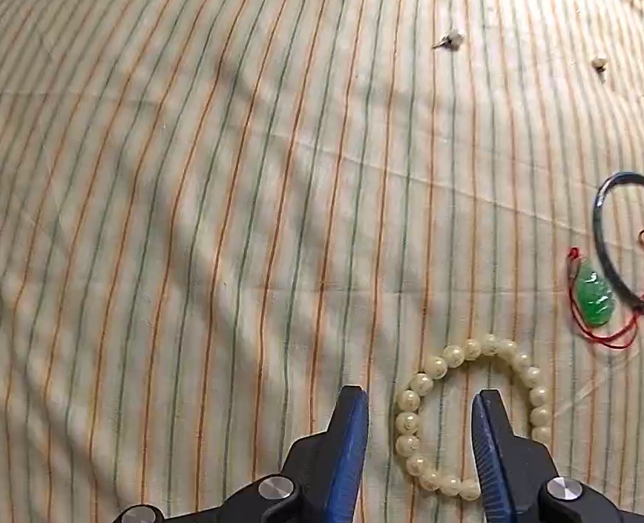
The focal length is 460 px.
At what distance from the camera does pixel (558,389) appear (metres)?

0.157 metres.

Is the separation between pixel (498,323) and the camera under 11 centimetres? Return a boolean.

False

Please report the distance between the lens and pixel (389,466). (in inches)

5.6 inches.

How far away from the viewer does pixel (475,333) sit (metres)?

0.159 metres.

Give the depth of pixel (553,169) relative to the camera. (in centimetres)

18.4 centimetres.

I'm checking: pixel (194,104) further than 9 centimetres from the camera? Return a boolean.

True

